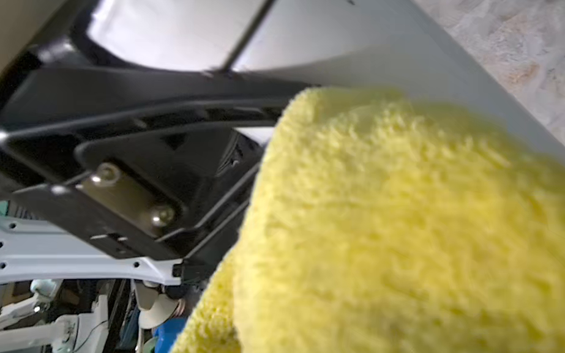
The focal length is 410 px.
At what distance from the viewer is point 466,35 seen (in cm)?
37.6

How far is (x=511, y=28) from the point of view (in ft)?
1.086

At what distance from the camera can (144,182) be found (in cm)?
12.3

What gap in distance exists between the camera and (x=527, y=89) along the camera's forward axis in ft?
1.019

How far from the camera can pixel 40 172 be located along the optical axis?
0.112 metres

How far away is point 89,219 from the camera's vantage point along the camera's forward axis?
127 millimetres

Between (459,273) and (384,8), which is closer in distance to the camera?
(459,273)

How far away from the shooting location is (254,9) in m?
0.090

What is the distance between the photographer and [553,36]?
0.970ft

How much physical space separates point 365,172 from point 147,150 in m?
0.081

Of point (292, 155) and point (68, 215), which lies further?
point (68, 215)

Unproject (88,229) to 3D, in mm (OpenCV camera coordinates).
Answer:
(-54, 13, 132)

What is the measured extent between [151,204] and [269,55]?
0.059 meters

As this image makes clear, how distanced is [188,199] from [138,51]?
0.044 metres

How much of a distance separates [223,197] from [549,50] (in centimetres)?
30.4

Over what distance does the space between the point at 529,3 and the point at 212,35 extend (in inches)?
13.34

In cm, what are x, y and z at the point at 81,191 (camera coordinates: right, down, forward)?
(-4.8, 0.3, 11.4)

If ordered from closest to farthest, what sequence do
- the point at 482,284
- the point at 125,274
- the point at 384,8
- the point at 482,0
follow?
1. the point at 482,284
2. the point at 384,8
3. the point at 482,0
4. the point at 125,274

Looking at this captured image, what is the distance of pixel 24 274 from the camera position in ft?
1.466

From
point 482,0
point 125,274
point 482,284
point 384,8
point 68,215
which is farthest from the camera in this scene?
point 125,274

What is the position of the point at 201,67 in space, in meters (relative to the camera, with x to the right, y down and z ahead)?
(-0.018, -0.024, 0.099)

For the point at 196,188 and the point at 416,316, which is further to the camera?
the point at 196,188

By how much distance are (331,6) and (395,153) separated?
0.048 meters
